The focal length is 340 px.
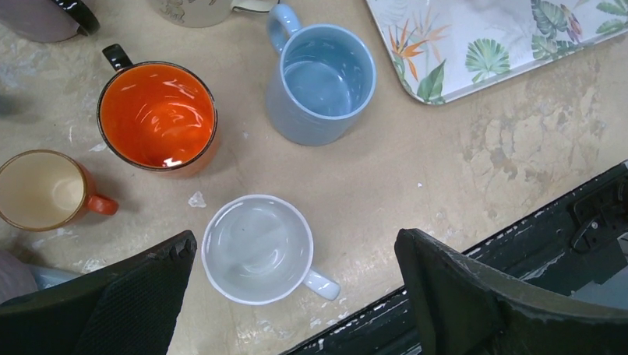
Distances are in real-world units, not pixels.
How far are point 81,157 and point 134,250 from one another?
103mm

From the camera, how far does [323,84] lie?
38.0 cm

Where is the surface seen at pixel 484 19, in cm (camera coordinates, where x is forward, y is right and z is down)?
(44.3, 22.9, -21.3)

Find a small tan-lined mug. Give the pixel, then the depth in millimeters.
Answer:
(40,189), 275 millimeters

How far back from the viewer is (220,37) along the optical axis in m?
0.37

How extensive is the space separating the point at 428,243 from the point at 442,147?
0.32 meters

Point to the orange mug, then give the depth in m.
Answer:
[159,117], 0.333 m

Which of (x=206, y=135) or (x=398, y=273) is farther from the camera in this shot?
(x=398, y=273)

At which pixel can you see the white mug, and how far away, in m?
[259,249], 0.348 m

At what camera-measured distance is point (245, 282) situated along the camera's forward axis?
0.33 m

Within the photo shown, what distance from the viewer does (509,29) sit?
451 millimetres

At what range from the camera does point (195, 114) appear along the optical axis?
34.2 cm

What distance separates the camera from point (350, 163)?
38.4 centimetres

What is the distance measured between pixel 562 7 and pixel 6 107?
0.69m

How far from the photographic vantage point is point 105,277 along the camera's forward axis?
93 millimetres

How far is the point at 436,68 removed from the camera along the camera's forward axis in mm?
420

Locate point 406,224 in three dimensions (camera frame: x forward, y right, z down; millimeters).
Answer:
(391, 108, 55)

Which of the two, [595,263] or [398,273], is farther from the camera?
[595,263]

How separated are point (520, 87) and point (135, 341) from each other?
1.694 feet

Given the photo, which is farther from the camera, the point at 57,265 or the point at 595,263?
the point at 595,263
